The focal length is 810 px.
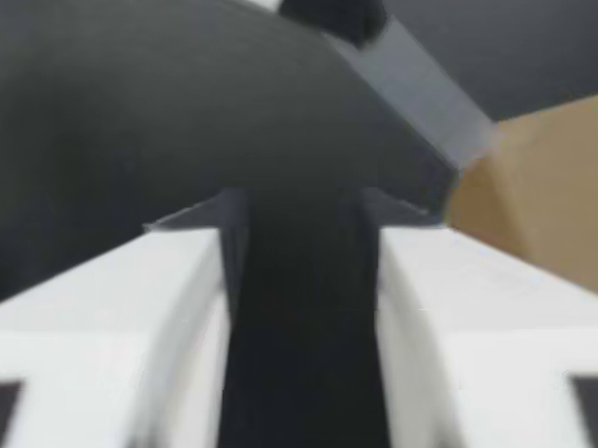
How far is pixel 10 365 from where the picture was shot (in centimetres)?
6.5

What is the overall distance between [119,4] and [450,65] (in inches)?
7.50

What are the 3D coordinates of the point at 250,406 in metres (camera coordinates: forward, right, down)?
(0.362, -0.022, 0.082)

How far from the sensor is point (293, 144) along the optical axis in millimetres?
421

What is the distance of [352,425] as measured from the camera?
1.180 ft

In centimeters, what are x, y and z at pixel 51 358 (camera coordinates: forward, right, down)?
(6.6, -2.0, 1.1)

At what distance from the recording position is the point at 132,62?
0.442 metres

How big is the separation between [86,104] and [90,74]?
2.0cm

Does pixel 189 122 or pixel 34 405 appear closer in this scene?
pixel 34 405

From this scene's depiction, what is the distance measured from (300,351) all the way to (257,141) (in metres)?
0.115

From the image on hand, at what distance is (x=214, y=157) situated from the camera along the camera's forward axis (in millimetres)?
417

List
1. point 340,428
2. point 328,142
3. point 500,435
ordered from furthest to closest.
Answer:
point 328,142
point 340,428
point 500,435

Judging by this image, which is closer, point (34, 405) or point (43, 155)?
point (34, 405)

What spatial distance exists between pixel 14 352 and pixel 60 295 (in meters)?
0.014

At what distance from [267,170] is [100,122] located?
9.3 centimetres

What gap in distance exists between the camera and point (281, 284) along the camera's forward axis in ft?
1.273

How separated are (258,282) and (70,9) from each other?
0.199 metres

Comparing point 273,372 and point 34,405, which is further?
point 273,372

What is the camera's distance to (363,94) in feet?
1.430

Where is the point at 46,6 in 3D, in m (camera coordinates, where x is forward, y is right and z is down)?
(0.457, -0.144, -0.124)

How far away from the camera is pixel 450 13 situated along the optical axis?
454mm

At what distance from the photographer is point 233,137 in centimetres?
42.2

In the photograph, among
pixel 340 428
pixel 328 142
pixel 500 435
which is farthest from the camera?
pixel 328 142
